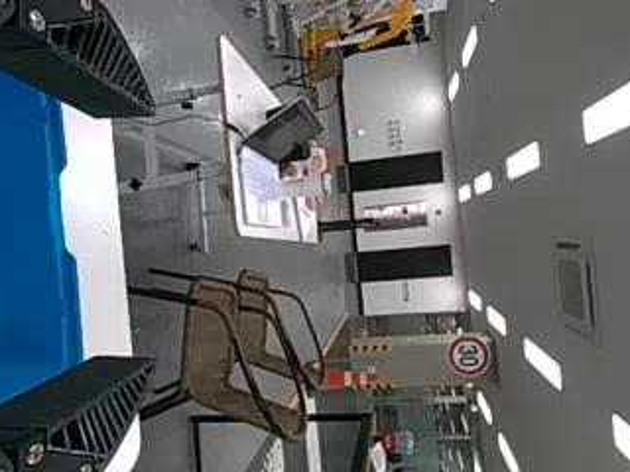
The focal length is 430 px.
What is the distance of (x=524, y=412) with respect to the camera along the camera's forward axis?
19.762 feet

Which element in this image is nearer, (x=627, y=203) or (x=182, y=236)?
(x=182, y=236)

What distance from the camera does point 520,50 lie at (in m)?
4.896

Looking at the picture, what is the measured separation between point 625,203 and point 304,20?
165.78 inches

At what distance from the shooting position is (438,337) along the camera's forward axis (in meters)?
8.156

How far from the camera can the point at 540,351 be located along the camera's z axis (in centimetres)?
515.1

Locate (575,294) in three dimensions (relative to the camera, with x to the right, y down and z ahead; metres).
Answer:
(2.368, 0.528, 3.879)

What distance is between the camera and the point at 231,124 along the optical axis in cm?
120.6

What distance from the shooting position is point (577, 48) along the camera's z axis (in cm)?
358.0

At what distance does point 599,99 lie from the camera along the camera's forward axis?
3292 mm

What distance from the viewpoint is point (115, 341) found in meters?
0.564

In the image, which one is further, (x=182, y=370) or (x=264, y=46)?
(x=264, y=46)

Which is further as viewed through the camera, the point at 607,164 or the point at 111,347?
the point at 607,164

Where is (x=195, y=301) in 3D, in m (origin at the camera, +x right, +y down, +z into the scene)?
(-0.387, 0.214, 1.384)

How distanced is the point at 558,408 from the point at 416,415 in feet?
18.765

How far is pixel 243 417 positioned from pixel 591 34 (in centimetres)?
379.3

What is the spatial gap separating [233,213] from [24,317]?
0.833 meters

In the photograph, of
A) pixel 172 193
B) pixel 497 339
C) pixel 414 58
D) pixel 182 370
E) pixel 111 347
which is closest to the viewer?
pixel 111 347

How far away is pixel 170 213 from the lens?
2213 mm

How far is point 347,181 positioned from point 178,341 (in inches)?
287.39

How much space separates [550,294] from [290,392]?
3.005 meters

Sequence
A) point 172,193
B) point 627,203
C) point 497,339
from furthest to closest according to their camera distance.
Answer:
point 497,339
point 627,203
point 172,193

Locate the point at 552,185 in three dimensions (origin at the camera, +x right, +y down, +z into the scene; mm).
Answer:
(2423, -514, 4364)
